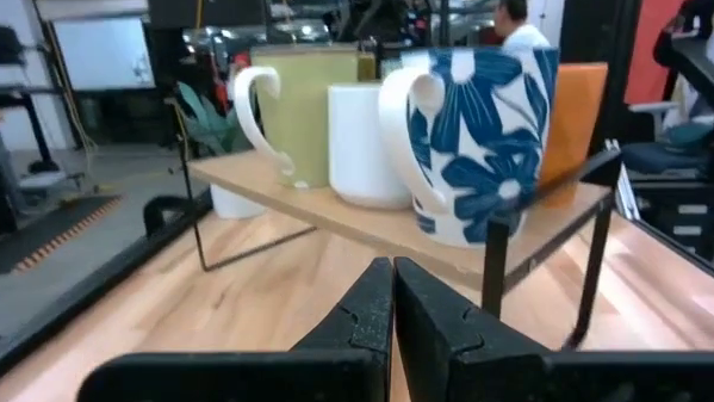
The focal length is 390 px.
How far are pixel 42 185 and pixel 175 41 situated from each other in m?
2.344

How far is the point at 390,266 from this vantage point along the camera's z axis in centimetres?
9.8

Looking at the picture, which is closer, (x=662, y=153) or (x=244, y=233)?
(x=244, y=233)

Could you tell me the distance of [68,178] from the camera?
12.299 ft

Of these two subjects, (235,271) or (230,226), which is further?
(230,226)

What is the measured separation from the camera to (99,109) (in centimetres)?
498.8

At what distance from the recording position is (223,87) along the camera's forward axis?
4.475 metres

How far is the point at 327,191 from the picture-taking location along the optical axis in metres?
0.350

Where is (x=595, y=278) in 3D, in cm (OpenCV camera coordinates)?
(22.2, 7.2, 35.6)

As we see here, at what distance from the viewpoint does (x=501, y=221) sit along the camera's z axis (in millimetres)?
188

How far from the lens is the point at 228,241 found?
615 mm

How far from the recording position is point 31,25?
435.5 centimetres

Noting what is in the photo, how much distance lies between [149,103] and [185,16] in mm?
1197

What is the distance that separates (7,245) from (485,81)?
3689mm

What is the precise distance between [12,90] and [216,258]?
13.817ft

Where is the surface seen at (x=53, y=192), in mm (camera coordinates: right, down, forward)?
(-2896, -79, 3619)

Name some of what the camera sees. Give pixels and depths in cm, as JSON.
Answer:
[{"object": "flowered mug", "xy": [483, 144], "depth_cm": 20.5}]

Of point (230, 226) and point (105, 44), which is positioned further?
point (105, 44)
